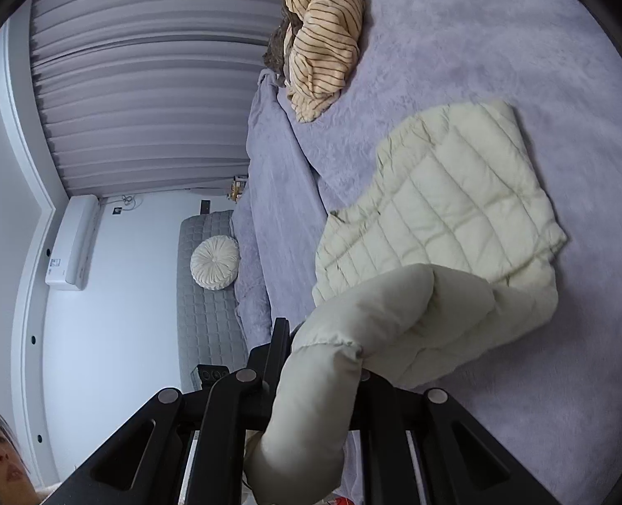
Between pixel (312, 69) and pixel (266, 385), which is at greater depth?
A) pixel (312, 69) B) pixel (266, 385)
Answer: A) pixel (312, 69)
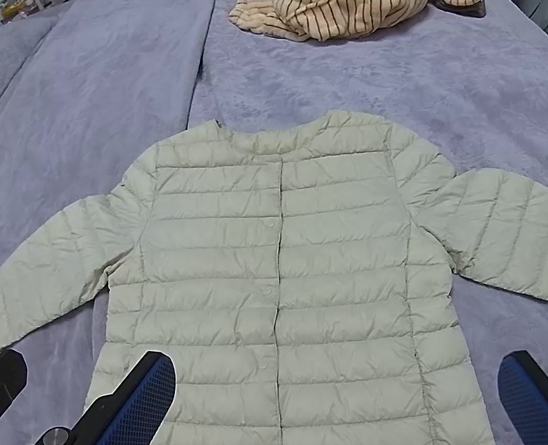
Between pixel (390, 238) and pixel (23, 122), which is at greater depth?
A) pixel (23, 122) B) pixel (390, 238)
Answer: A) pixel (23, 122)
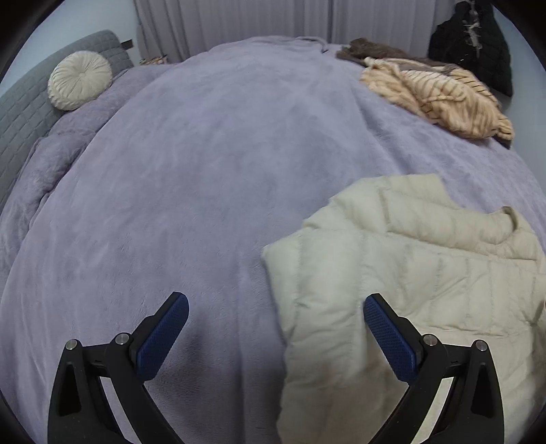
Between pixel (215, 112) and pixel (199, 228), which is at greater depth?
A) pixel (199, 228) B) pixel (215, 112)
Answer: B) pixel (215, 112)
